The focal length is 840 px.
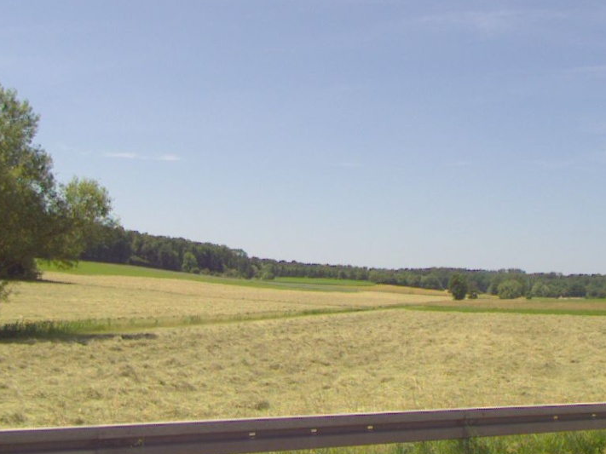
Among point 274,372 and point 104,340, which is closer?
point 274,372

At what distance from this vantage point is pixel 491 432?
437 inches

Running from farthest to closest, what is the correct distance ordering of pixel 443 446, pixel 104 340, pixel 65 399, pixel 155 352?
pixel 104 340, pixel 155 352, pixel 65 399, pixel 443 446

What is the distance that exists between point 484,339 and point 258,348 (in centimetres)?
2449

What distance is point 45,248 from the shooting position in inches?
1991

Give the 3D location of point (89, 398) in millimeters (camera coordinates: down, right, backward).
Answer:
(4658, -6085, -23172)

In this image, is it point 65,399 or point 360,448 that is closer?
point 360,448

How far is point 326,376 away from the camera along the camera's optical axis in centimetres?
3123

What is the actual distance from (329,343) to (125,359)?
16.8m

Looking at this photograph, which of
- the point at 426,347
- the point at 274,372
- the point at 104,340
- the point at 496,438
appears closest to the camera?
the point at 496,438

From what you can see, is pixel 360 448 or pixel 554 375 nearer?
pixel 360 448

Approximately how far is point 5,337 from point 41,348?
270 inches

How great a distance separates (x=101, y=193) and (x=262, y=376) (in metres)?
22.7

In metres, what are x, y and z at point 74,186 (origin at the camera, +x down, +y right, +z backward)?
(-2.24, -13.43, -48.86)

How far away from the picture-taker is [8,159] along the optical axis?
164 ft

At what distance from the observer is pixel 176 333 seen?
49.4 metres

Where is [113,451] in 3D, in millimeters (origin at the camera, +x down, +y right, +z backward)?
(1767, -1550, -6637)

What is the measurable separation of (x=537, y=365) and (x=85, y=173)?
27.8 m

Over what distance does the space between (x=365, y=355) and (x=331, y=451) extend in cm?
3430

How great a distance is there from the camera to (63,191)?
48.4m

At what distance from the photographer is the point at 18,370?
2818 centimetres

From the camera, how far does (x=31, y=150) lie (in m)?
48.0

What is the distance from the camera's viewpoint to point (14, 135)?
49252 millimetres
